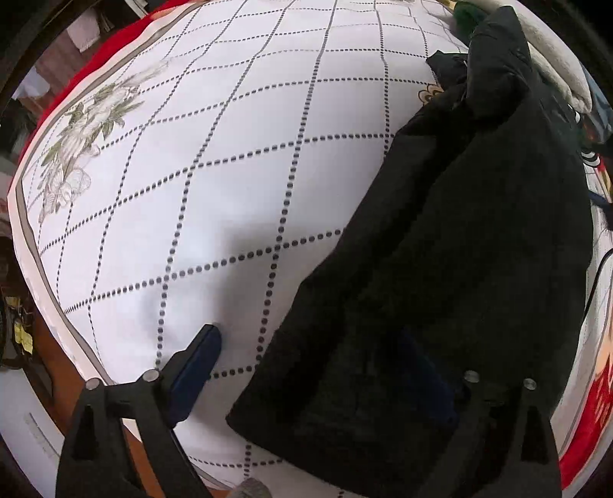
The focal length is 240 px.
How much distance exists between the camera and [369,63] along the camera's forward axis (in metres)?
0.139

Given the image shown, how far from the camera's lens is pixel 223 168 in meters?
0.117

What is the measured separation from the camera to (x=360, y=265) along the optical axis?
0.362 ft

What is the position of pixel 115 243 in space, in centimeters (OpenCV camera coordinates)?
(-11.6, -0.9, 10.4)

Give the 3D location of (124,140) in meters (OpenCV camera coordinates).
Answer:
(-0.135, -0.087, 0.114)

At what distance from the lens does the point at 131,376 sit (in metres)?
0.094

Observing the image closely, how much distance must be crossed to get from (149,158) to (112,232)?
0.174 ft

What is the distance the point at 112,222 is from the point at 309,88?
6.21 inches

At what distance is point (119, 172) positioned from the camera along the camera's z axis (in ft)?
0.363

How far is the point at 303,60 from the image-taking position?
0.134 m

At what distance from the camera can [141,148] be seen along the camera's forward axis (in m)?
0.115

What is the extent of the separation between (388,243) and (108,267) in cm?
16.1

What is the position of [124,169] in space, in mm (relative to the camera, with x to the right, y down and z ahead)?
(-124, -60, 112)

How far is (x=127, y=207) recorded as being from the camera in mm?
109

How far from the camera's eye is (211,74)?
129mm
